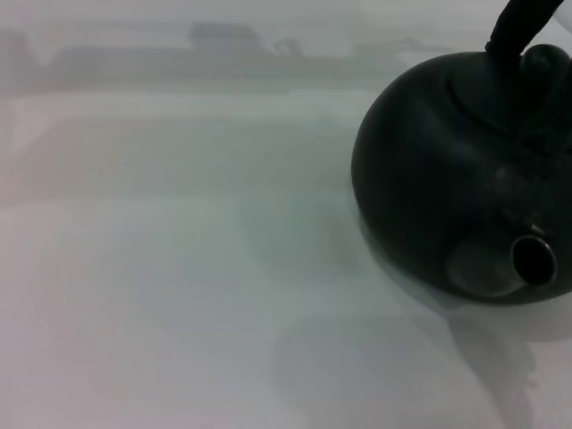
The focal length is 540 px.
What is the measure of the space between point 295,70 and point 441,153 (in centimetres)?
20.6

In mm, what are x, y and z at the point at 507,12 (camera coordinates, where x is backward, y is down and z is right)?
(-260, -96, 102)

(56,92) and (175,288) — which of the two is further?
(56,92)

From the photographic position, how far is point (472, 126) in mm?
221

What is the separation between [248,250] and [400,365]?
0.090 meters

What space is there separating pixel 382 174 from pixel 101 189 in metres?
0.147

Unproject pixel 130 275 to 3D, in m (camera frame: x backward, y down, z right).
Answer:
(-0.249, 0.027, -0.074)

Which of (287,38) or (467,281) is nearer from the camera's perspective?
(467,281)

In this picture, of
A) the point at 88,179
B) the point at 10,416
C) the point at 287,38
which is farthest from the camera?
the point at 287,38

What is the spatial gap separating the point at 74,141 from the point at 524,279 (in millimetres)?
251

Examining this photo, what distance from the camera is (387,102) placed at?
0.830ft

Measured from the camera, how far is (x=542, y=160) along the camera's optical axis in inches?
8.12

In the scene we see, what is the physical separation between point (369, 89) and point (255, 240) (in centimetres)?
17.8

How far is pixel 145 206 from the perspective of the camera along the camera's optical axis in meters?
0.281

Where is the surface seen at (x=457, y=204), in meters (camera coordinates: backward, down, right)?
(-0.216, -0.005, 0.065)

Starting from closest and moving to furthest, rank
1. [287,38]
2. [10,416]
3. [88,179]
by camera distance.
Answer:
1. [10,416]
2. [88,179]
3. [287,38]

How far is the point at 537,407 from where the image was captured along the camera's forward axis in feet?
0.748

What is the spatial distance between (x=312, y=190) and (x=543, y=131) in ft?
0.444

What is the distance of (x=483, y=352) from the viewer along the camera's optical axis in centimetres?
24.4

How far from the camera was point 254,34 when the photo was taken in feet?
1.423

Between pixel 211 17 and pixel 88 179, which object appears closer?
pixel 88 179

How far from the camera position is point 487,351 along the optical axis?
0.245 meters

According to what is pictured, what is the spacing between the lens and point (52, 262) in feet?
0.816
